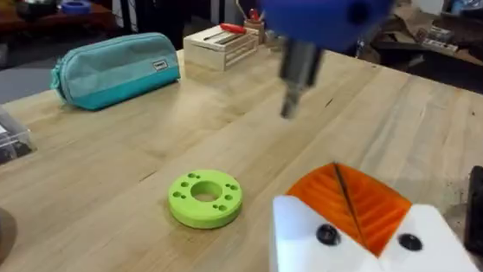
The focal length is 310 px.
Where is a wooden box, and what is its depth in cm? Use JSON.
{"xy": [222, 45], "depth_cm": 68.3}
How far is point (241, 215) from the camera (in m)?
0.38
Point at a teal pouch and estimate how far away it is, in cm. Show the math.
Location: (113, 70)
Edges: (55, 89), (175, 49)
Size in pixels = sqrt((175 - 55)^2 + (89 - 49)^2) = 126 px
Actual size: about 22.1 cm
Depth = focal length * actual size / size in pixels = 310 * 22.1 / 126 = 54.4 cm
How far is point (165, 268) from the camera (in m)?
0.31
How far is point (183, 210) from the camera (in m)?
0.35
